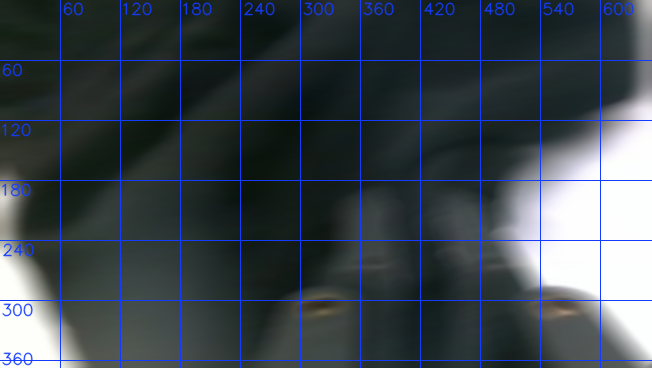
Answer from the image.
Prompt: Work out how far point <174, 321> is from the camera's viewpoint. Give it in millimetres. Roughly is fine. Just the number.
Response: 102

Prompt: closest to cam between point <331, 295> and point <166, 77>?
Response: point <331, 295>

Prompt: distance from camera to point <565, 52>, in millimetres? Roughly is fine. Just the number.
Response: 125

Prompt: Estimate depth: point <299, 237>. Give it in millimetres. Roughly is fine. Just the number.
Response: 102

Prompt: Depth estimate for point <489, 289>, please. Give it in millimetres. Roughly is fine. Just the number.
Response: 70

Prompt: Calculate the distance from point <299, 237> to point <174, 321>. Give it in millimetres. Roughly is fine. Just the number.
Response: 31

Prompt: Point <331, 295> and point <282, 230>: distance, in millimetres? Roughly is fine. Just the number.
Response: 38

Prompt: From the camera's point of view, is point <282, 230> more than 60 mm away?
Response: yes

